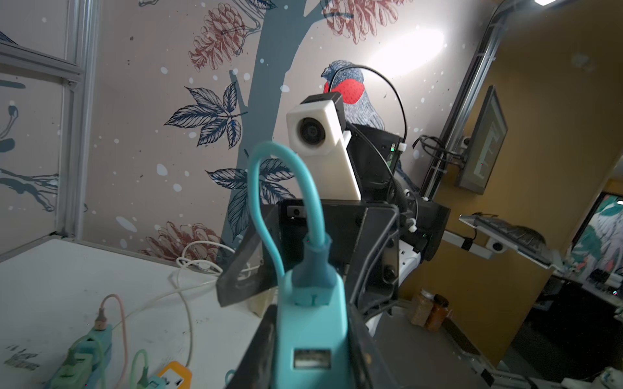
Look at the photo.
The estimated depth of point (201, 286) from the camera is 59.2 centimeters.
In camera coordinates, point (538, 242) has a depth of 54.2 centimeters.
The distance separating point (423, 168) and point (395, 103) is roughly 21.7 centimeters.
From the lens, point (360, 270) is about 11.7 centimeters away.
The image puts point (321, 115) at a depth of 14.9 centimeters.
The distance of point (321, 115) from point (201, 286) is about 61.0 centimeters.
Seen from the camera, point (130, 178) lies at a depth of 63.3 centimeters.
